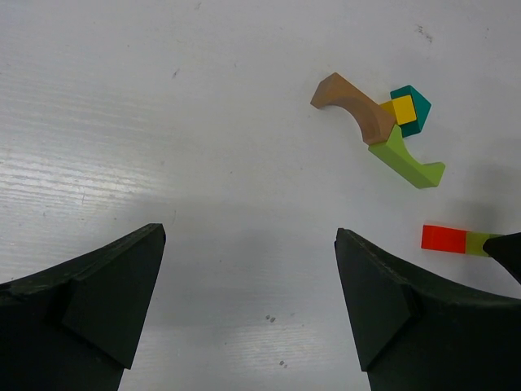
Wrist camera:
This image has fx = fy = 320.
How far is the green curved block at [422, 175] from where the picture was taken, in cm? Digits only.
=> 30.8
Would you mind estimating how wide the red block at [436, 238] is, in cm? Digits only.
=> 2.4
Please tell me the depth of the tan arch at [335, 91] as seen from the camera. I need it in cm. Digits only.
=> 27.2
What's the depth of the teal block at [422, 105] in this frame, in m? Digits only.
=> 0.307
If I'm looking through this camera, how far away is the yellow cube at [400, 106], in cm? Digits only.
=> 29.8
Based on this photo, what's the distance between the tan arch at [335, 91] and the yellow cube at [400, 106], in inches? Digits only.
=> 2.8
